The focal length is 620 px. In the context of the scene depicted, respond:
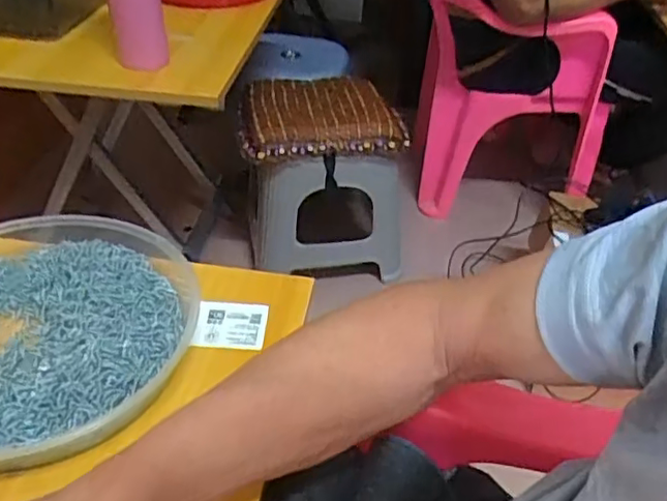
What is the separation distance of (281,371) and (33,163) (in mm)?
1007

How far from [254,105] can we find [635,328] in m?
0.941

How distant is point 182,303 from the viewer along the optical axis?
0.494m

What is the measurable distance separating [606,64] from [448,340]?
42.73 inches

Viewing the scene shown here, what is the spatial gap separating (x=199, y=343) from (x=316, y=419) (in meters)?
0.170

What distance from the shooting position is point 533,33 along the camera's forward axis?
1.195 meters

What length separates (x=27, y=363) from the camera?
0.444 m

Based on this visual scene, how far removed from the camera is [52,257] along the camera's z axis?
518mm

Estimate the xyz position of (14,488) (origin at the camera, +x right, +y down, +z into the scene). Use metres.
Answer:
(-0.192, 0.144, 0.382)

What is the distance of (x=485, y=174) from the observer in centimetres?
163.2

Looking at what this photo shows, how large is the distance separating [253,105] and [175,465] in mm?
905

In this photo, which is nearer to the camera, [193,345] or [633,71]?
[193,345]

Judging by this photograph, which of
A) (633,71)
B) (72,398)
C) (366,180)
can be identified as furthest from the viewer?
(633,71)

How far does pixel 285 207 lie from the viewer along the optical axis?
1.166 meters

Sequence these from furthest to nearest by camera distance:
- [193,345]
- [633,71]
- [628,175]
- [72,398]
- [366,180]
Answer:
[628,175] > [633,71] > [366,180] > [193,345] > [72,398]

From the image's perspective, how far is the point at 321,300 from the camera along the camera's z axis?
50.48 inches

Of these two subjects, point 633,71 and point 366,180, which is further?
point 633,71

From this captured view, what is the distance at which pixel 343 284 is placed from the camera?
1.295 m

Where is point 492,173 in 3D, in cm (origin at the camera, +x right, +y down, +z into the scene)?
(42.5, -20.5, 164.5)

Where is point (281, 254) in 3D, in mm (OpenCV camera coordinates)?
(-101, 8, 1229)

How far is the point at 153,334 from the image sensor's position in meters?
0.470

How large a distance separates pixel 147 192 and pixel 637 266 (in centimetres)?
131.5

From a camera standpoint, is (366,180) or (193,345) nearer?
(193,345)
